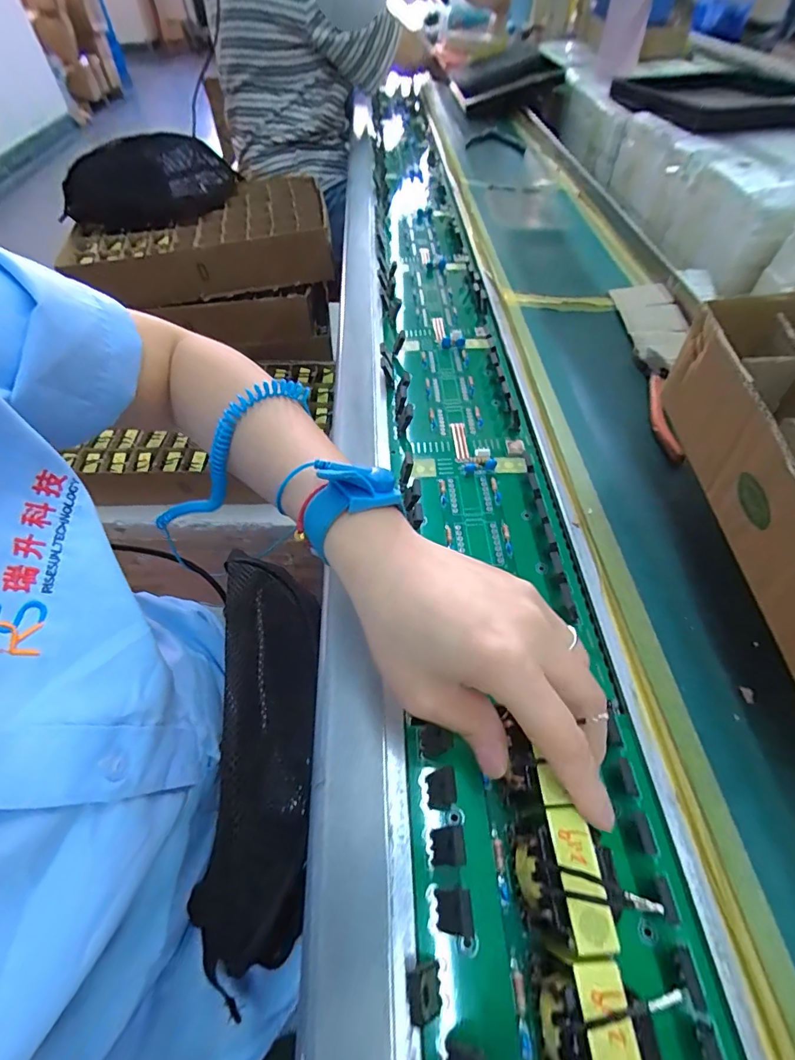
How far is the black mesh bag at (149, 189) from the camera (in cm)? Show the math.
Opposite edges: (63, 198), (238, 176)
Physical size ≈ 27.5 cm
Size in pixels = √((238 - 63)² + (198 - 176)²) = 176 px
Focal length ≈ 450 px
Depth = focal length · physical size / size in pixels = 450 · 27.5 / 176 = 70.3 cm
